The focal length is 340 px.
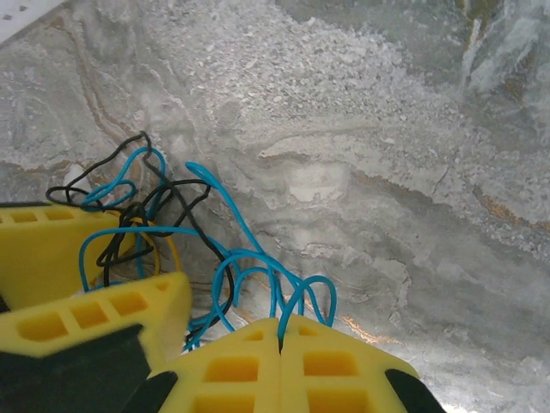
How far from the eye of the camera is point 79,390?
0.274ft

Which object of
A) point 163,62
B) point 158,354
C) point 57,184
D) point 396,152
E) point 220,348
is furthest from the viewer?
point 57,184

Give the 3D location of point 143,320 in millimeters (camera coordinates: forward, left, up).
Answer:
(99, 40, -34)

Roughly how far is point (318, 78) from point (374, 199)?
0.172 ft

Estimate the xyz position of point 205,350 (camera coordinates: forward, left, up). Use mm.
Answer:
(73, 15, -31)

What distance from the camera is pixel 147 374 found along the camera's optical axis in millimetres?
100

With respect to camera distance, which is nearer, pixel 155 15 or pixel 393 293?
pixel 393 293

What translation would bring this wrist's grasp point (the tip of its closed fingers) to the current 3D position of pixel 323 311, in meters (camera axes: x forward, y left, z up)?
(0.038, -0.017, -0.005)

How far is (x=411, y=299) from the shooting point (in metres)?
0.119

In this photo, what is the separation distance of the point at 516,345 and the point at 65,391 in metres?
0.132

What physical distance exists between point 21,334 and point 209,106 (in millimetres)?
108

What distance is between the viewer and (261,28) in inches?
5.57

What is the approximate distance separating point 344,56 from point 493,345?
11.5cm

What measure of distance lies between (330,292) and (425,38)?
99 mm

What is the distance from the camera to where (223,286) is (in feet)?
0.481

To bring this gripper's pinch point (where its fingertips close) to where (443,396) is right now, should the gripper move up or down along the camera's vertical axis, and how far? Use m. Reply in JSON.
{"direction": "down", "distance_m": 0.030}

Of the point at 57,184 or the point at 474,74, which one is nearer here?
the point at 474,74

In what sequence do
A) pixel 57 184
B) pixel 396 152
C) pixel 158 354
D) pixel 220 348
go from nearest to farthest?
pixel 220 348
pixel 158 354
pixel 396 152
pixel 57 184

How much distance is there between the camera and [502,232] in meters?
0.109

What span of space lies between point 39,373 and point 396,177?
0.118m

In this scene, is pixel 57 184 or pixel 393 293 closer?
pixel 393 293

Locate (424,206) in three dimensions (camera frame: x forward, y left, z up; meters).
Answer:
(0.118, -0.053, 0.000)

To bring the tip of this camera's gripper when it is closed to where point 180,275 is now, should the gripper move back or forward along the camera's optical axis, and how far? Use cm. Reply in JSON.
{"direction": "forward", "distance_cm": 3.4}

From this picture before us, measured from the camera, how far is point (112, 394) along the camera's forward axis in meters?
0.092

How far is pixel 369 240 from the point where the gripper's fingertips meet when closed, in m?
0.052

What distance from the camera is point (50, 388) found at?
77 mm

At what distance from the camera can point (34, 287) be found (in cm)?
14.0
